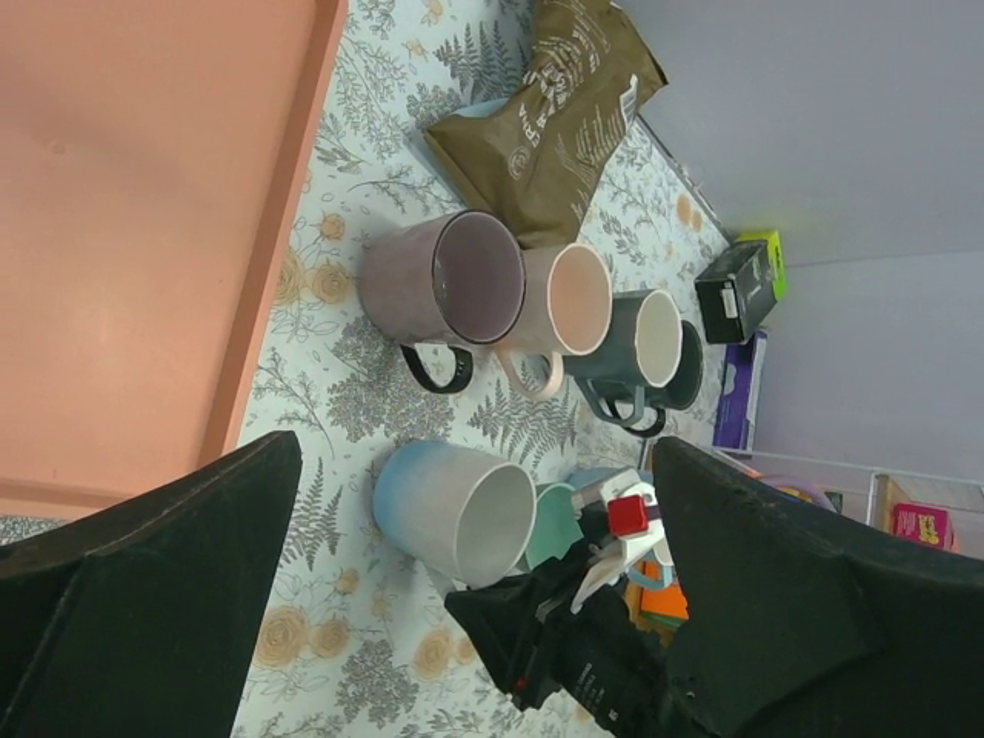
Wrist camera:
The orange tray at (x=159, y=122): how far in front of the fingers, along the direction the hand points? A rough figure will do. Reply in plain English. 0.23m.
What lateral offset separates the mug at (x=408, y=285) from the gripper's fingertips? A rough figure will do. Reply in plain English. Approximately 0.05m left.
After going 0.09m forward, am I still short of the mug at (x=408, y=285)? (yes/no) yes
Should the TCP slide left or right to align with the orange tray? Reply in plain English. It's left for the orange tray.
